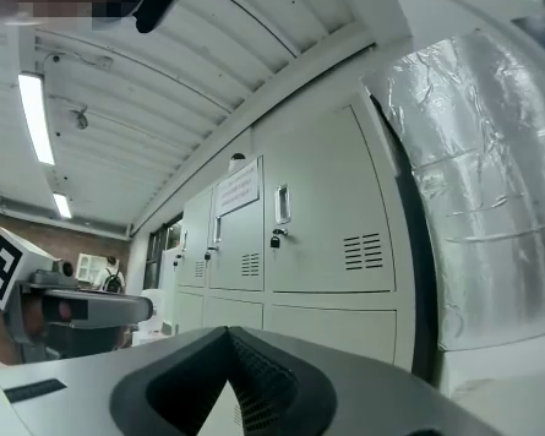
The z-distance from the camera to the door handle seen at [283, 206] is 48.2cm.
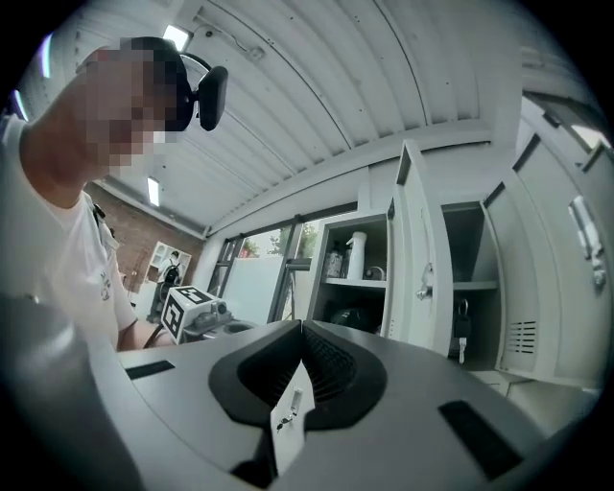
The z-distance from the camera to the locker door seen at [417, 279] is 19.7cm.
